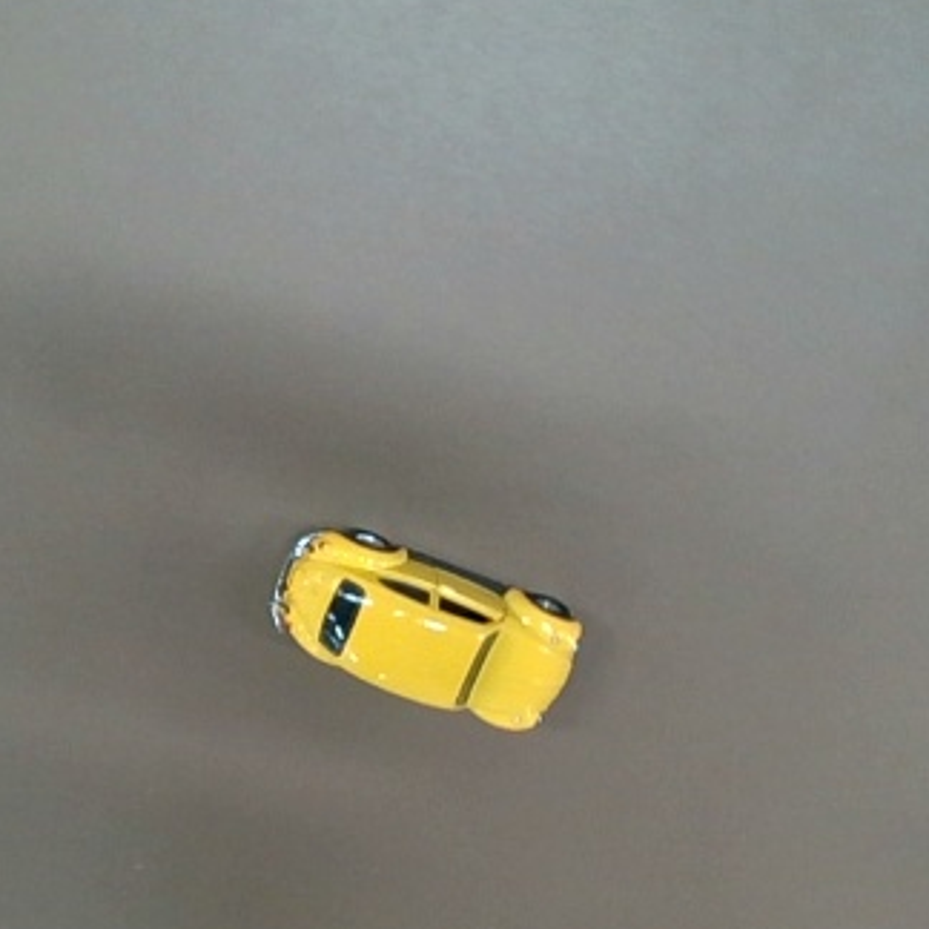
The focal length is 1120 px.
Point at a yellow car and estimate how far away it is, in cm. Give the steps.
Location: (422, 629)
Edges: (282, 576), (565, 679)
Size in the image = √((565 − 282)² + (679 − 576)²) = 301 px
Actual size ≈ 10.6 cm
Distance = focal length × actual size ÷ size in the image = 1120 × 10.6 ÷ 301 = 39.4 cm
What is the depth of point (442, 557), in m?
0.400
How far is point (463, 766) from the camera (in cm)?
42.8
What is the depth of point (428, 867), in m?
0.443
